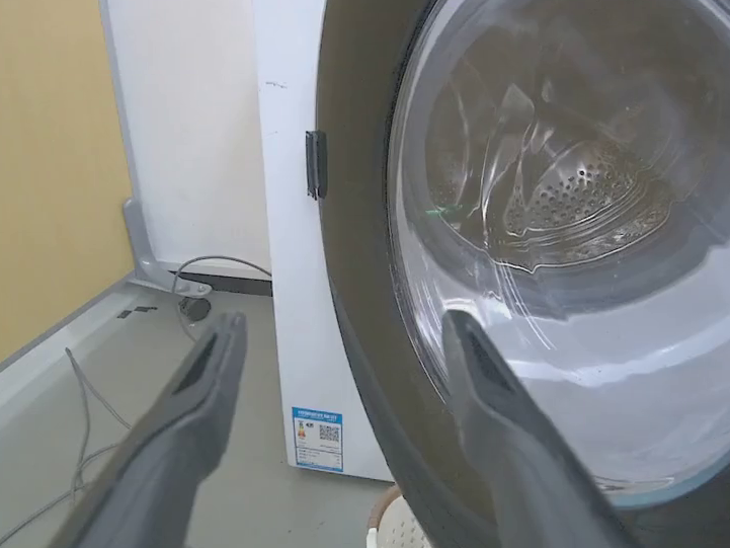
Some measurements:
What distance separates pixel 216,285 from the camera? about 1224 mm
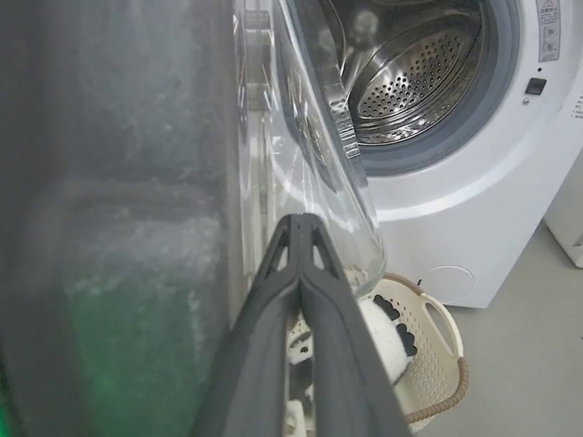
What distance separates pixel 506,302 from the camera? about 775 mm
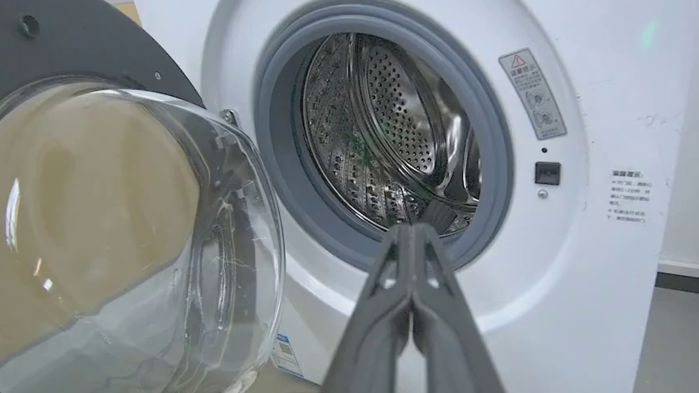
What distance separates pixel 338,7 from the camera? about 403 mm
